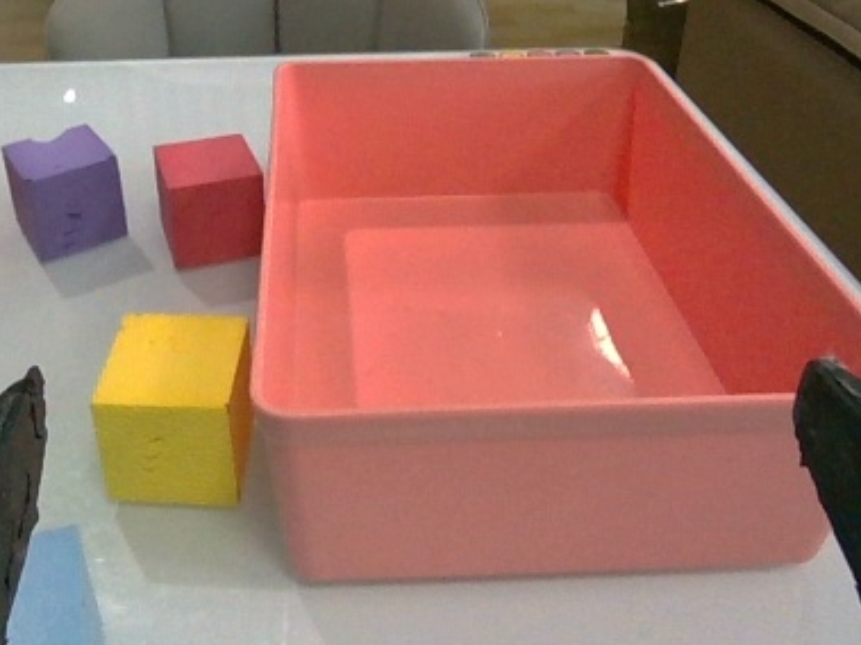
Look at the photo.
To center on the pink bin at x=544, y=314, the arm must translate right.
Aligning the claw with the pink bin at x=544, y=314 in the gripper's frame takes 12.7 cm right and 25.8 cm down.
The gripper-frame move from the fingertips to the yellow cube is 6.8 cm left, 19.8 cm down and 20.7 cm forward.
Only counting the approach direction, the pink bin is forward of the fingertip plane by 34.4 cm.
